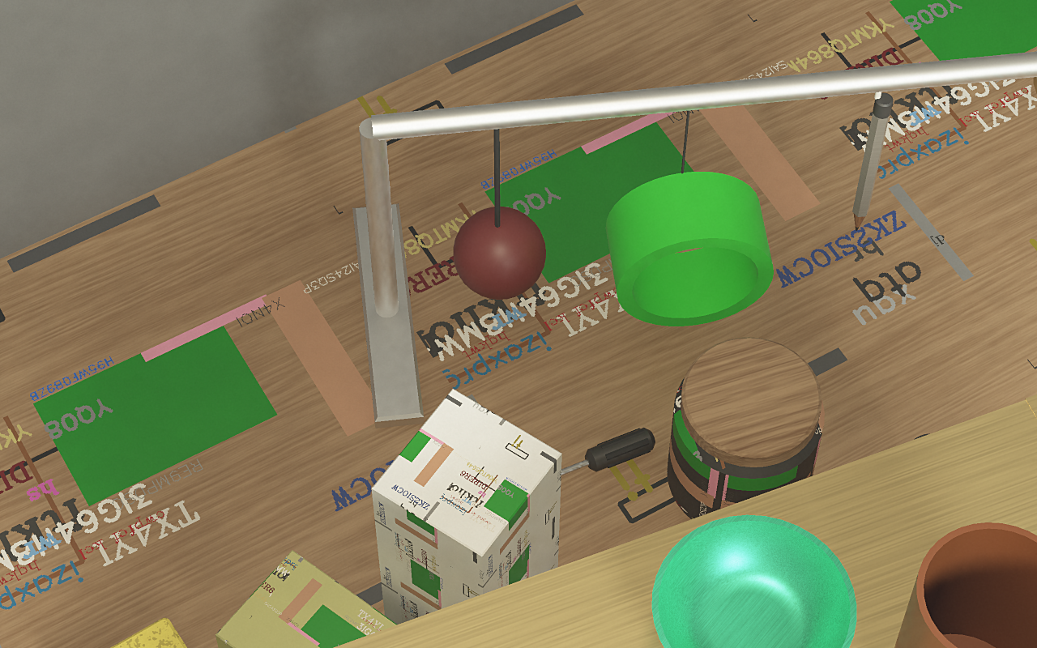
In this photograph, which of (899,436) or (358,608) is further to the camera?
(899,436)

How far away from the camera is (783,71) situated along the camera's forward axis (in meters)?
1.622

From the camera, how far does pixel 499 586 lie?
1.275 meters

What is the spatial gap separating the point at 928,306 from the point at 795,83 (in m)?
0.230

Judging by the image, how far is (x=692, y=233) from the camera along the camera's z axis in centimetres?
139.8

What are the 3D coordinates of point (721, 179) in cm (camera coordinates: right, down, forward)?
(12.0, -8.6, 142.4)

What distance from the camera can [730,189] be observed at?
142.3cm

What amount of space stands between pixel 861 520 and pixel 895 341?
365mm

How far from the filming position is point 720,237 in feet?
4.588

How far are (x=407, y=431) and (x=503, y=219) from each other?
0.143 metres

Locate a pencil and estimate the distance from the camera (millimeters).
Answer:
(872, 157), 1420 millimeters

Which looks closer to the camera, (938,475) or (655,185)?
(938,475)

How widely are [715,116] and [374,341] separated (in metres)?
0.287

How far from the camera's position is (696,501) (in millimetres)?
1412

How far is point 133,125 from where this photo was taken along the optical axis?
150.6 centimetres

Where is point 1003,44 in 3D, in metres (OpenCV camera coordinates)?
(0.329, -0.189, 1.634)

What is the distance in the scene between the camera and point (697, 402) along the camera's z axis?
1.369m

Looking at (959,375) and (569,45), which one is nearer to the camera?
(959,375)
